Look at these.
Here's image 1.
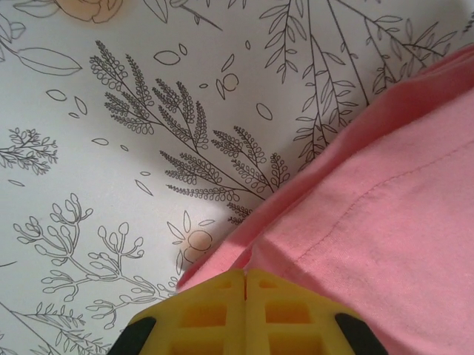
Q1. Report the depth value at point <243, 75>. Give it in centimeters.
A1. I'd say 10.4 cm.

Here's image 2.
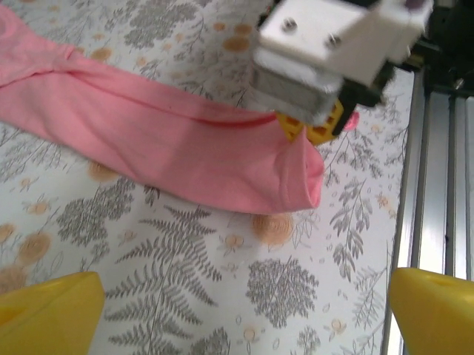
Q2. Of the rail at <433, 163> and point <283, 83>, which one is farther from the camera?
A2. the rail at <433, 163>

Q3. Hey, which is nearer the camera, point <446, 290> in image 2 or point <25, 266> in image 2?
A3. Closer: point <446, 290> in image 2

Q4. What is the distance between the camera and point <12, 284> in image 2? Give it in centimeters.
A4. That's 25.7 cm.

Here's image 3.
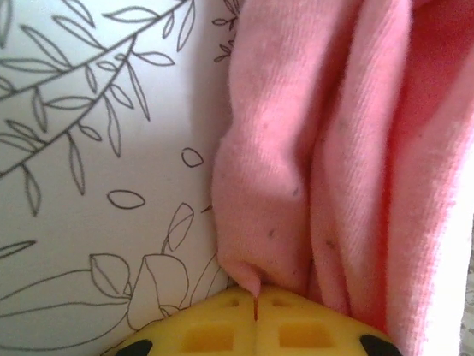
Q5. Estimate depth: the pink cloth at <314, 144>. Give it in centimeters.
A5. I'd estimate 7.4 cm.

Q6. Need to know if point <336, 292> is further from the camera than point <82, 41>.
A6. yes

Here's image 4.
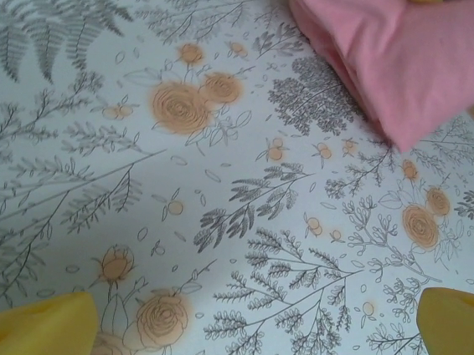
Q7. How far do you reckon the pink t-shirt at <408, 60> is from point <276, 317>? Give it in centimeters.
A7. 22.3 cm

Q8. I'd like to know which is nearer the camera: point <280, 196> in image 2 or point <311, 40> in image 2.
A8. The nearer one is point <311, 40> in image 2.

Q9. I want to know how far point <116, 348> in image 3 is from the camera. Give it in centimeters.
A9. Close to 6.4 cm.

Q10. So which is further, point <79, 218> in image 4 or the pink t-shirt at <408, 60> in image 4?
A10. The pink t-shirt at <408, 60> in image 4 sits farther back.

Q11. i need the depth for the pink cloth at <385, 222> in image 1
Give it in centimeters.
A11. Estimated at 12.0 cm.

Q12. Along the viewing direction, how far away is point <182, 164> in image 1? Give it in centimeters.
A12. Maybe 11.4 cm.

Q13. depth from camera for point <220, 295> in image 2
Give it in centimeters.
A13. It's roughly 24.9 cm from the lens.

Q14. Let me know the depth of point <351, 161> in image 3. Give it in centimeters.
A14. About 6.3 cm.

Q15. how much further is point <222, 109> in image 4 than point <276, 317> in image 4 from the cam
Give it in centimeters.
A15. About 5.7 cm further away.

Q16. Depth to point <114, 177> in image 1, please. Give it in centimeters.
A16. I'd say 11.5 cm.

